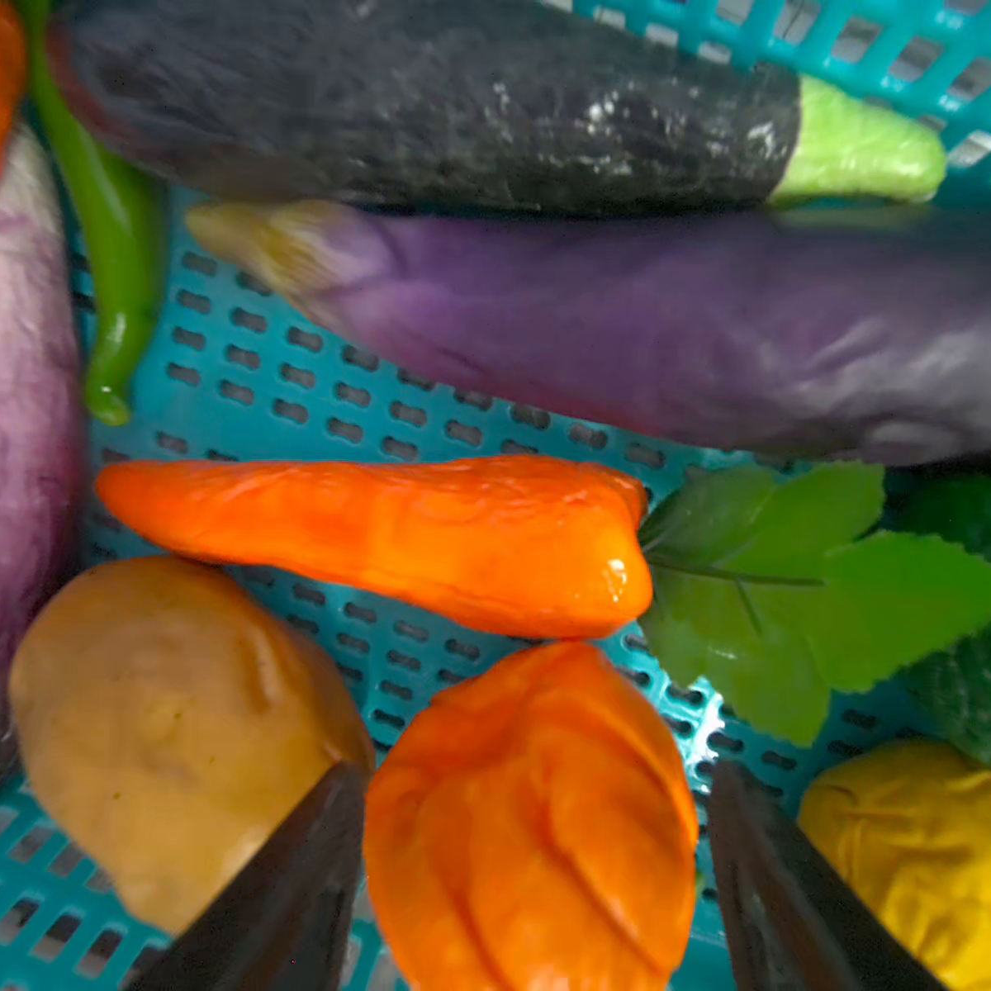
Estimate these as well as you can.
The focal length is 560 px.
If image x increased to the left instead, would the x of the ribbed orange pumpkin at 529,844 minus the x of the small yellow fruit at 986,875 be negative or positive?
positive
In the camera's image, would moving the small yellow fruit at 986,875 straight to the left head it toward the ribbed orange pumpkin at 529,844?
yes
